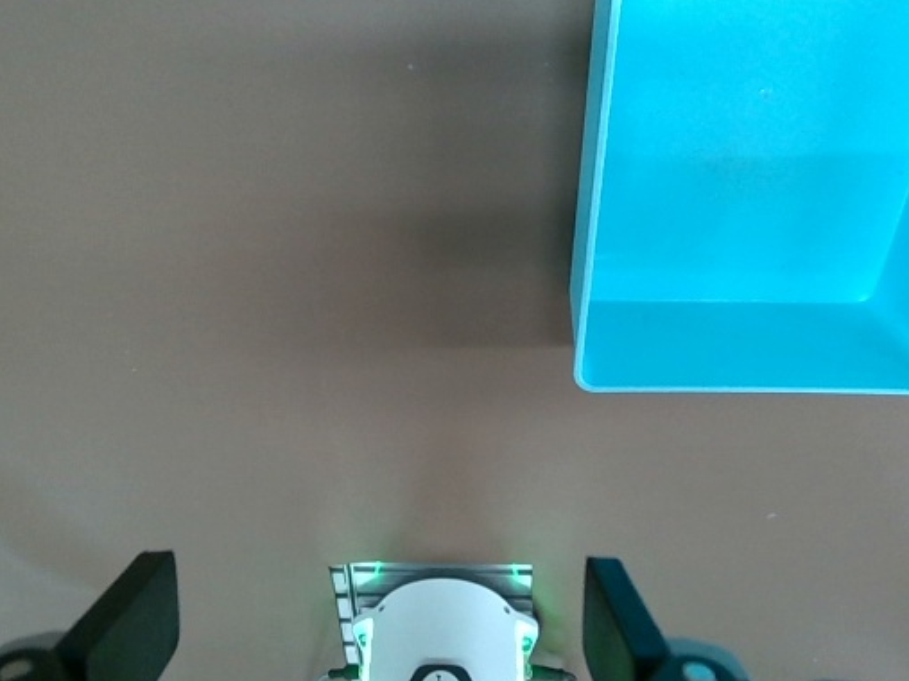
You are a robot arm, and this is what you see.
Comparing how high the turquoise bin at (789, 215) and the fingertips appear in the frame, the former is higher.
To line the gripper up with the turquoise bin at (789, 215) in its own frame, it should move 25.9 cm right and 9.6 cm up.
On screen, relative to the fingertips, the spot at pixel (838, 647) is lower.
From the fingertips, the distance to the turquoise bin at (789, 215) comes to 42.4 cm.
